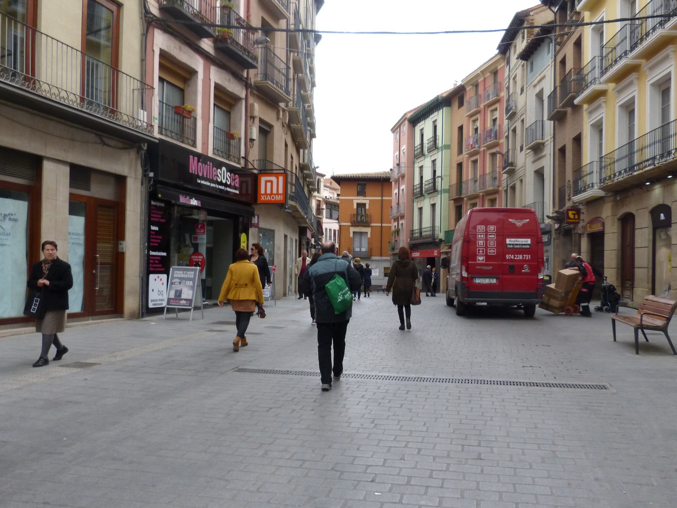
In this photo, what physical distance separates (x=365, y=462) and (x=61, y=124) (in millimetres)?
10643

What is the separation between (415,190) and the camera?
203 feet

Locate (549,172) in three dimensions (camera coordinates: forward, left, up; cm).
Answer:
(3324, -1037, 401)

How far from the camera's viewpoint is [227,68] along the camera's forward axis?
20.8 meters

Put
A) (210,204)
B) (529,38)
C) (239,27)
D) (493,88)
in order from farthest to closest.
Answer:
1. (493,88)
2. (529,38)
3. (210,204)
4. (239,27)

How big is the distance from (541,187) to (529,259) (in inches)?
798

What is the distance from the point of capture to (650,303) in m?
10.9

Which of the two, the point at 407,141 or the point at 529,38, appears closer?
the point at 529,38

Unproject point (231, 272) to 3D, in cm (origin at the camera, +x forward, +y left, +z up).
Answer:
(1062, 166, -29)

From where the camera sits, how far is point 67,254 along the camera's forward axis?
43.1 feet

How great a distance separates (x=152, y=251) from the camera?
53.7 ft

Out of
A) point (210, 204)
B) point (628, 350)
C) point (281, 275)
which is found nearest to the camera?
point (628, 350)

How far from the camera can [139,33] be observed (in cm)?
1583

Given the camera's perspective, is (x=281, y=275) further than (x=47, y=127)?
Yes

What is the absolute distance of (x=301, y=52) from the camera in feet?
105

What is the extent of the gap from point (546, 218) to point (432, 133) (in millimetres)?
26428

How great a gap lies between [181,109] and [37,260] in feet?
24.4

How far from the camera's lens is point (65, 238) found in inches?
515

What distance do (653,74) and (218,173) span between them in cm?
1363

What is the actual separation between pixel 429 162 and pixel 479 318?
42.5 m

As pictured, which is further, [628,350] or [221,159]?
[221,159]

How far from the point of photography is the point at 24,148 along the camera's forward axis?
12.0m

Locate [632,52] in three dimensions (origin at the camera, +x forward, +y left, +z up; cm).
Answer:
(2144, -930, 637)
